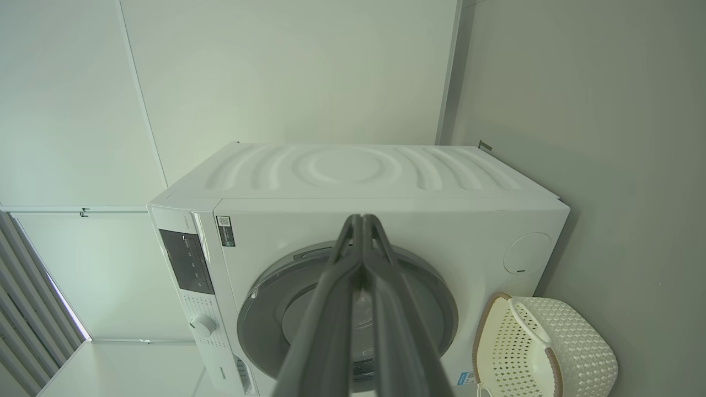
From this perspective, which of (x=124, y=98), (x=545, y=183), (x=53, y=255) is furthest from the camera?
(x=53, y=255)

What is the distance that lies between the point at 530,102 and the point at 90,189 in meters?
1.59

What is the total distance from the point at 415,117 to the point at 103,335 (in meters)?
1.98

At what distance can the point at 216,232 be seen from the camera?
486 millimetres

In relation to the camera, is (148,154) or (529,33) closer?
(529,33)

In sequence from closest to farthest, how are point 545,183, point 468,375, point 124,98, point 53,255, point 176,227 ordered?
point 176,227, point 545,183, point 468,375, point 124,98, point 53,255

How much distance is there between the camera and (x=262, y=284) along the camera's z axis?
515mm

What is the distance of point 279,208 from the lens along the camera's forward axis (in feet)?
1.61

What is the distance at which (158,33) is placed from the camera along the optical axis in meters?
0.86

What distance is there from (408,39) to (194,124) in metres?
0.82

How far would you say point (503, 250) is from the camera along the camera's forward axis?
0.56m

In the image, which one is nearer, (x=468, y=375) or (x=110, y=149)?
(x=468, y=375)

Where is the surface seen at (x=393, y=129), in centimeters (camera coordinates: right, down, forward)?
(15.6, -34.3, 104.9)

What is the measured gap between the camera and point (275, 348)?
0.61 meters

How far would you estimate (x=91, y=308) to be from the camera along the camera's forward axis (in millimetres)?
1364

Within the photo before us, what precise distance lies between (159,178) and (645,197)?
1.42 m

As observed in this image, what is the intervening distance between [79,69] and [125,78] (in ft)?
0.52

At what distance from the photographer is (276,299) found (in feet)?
1.79

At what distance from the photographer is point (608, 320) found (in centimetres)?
44.7

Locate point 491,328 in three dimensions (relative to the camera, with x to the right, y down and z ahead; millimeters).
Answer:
(331, 266, 641)

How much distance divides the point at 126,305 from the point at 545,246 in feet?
5.96

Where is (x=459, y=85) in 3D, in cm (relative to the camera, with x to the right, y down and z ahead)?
(38.7, -48.8, 98.4)
